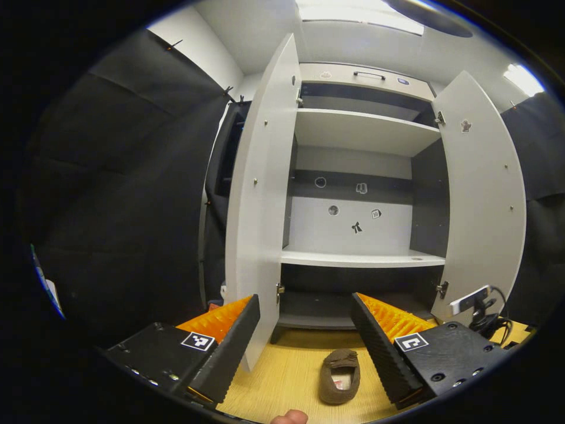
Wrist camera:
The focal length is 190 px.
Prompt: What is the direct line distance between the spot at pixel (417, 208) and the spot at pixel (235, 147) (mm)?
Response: Straight line: 1087 mm.

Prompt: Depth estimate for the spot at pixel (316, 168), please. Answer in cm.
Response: The spot at pixel (316, 168) sits about 71 cm away.

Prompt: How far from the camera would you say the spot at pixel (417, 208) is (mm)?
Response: The camera is 585 mm from the spot at pixel (417, 208).

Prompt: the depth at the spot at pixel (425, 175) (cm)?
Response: I'd estimate 52 cm.

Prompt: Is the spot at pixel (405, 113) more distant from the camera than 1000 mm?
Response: no

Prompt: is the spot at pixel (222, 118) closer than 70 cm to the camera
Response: no

